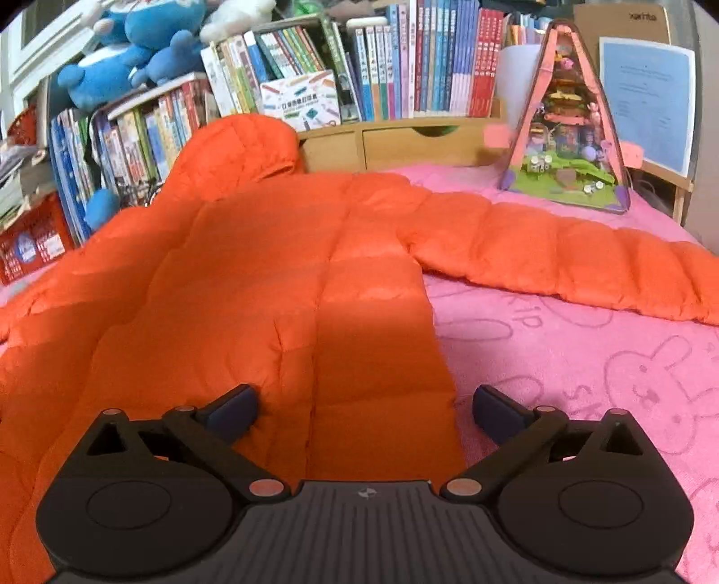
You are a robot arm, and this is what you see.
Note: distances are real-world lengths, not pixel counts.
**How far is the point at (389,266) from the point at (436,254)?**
1.4 in

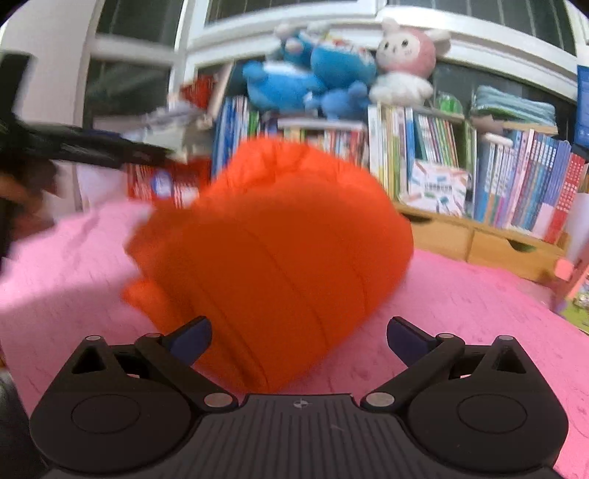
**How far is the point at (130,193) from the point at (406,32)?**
36.4 in

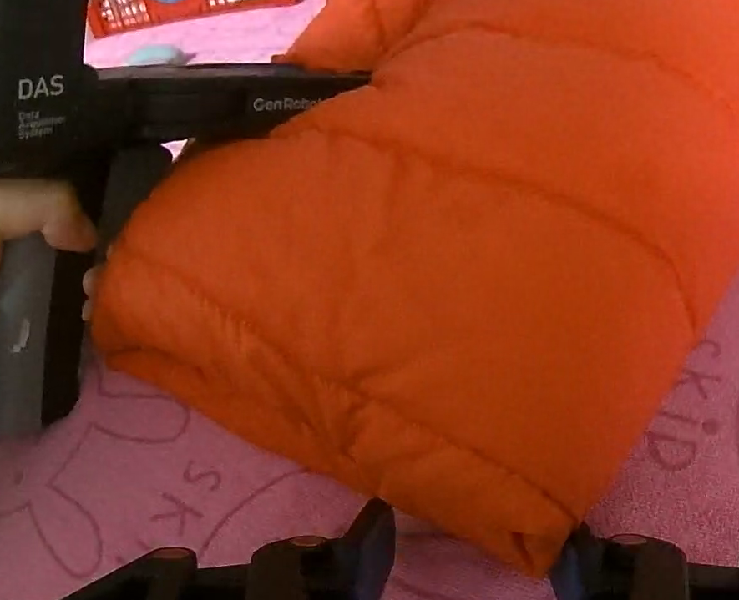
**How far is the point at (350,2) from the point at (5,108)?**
6.8 in

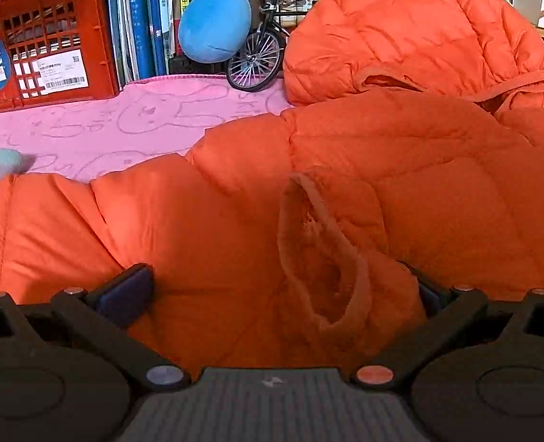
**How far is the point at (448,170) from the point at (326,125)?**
2.7 in

